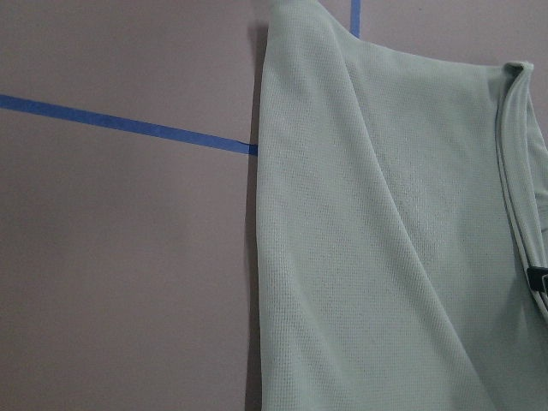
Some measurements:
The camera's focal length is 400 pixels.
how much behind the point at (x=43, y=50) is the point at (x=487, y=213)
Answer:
87 millimeters
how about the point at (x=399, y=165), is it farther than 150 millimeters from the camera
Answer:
yes
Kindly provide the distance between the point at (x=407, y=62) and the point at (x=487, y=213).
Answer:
166 millimeters
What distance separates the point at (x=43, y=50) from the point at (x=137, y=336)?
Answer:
221 millimeters
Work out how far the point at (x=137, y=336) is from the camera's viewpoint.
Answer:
278 millimeters
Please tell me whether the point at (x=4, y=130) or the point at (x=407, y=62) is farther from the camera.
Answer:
the point at (x=407, y=62)
